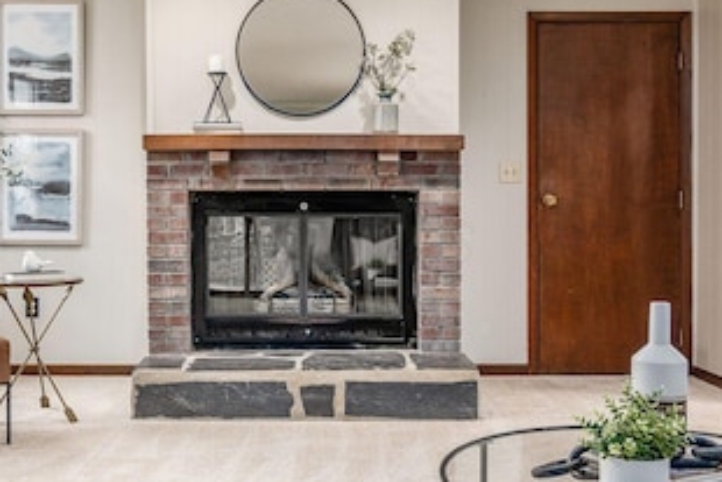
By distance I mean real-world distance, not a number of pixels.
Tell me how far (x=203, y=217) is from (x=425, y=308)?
124cm

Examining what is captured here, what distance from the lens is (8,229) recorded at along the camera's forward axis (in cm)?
566

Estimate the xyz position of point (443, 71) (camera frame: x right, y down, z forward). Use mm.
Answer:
(418, -863, 5186)

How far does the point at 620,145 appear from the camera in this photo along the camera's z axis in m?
5.84

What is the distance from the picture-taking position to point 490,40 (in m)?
5.79

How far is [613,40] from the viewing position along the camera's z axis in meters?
5.83

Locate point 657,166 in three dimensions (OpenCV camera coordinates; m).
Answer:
(1.69, -0.42, 5.85)

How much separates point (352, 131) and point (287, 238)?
0.66 m

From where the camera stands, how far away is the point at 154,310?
5247 millimetres

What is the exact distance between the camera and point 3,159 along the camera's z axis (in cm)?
564

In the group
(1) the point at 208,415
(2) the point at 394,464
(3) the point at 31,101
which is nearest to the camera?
(2) the point at 394,464

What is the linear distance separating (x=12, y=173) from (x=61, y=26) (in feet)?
2.86

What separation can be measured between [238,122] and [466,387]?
70.0 inches

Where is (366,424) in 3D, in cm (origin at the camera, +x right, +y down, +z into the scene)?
(2, 81, 448)

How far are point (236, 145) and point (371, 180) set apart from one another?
72 centimetres

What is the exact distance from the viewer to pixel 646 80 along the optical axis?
5853mm

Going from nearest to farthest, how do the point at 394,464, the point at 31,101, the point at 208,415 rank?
the point at 394,464 < the point at 208,415 < the point at 31,101

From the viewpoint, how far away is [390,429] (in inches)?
173

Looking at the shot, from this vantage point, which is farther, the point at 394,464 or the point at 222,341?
the point at 222,341

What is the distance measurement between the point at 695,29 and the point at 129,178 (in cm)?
330

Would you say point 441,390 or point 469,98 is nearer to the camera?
point 441,390

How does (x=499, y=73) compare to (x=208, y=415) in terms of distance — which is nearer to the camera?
(x=208, y=415)

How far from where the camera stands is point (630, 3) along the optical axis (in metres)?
5.82
